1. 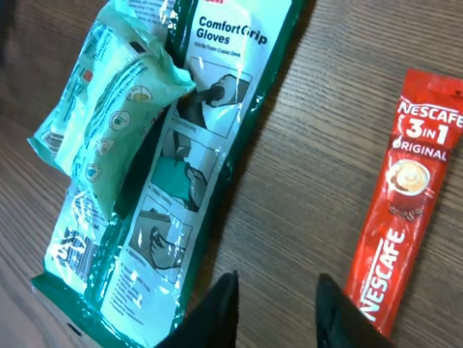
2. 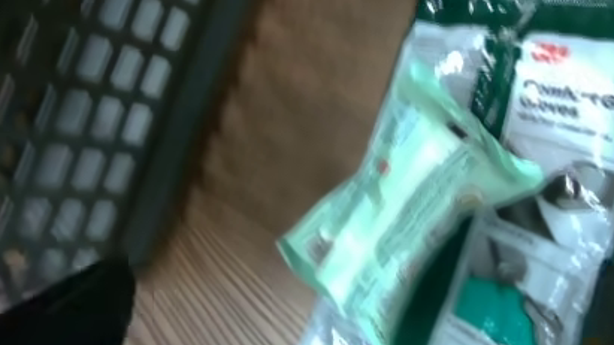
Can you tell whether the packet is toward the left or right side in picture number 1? Right.
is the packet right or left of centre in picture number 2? Right.
